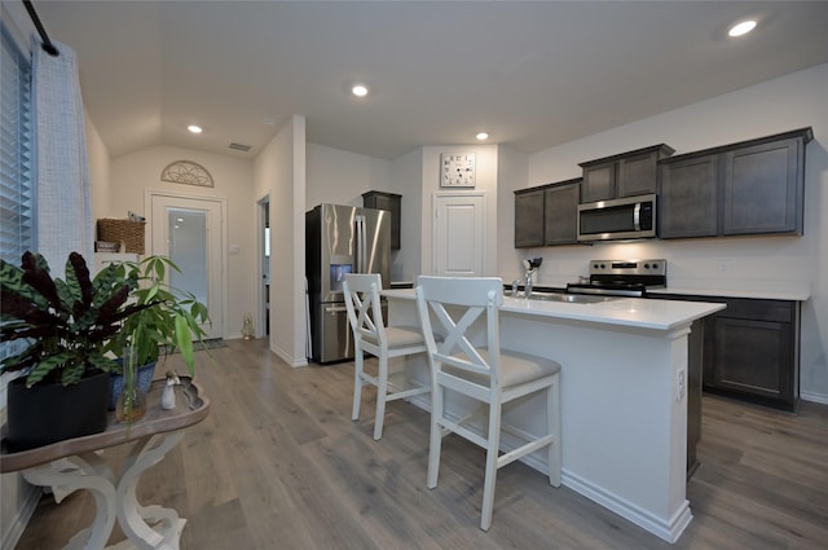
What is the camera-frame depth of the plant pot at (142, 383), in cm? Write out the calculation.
Edge pixels: (156, 361), (110, 410)
True size across the view ≈ 21.2 cm
Size in the image = √((156 − 110)² + (410 − 361)²) = 67 px
Focal length ≈ 350 px
Distance = focal length × true size / size in the image = 350 × 21.2 / 67 = 110.7 cm
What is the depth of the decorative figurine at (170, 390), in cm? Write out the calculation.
Edge pixels: (173, 372), (167, 410)
True size across the view ≈ 12.5 cm
Size in the image = √((173 − 167)² + (410 − 372)²) = 38 px
Distance = focal length × true size / size in the image = 350 × 12.5 / 38 = 115.1 cm
